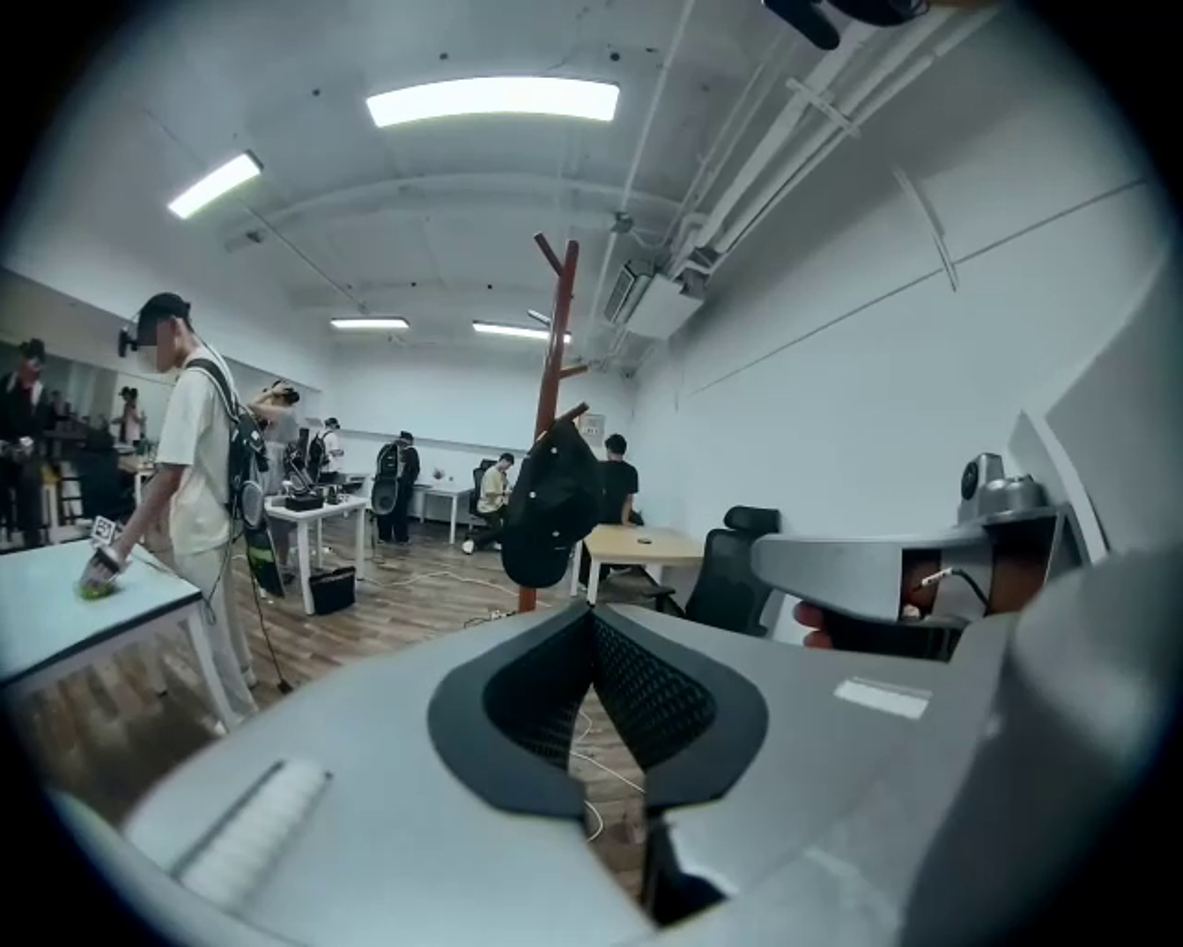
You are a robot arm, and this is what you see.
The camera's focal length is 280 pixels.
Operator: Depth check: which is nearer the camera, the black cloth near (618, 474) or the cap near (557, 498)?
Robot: The cap.
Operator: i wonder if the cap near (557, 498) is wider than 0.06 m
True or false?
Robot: True.
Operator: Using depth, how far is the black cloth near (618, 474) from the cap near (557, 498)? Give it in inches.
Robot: ~88.2 in.
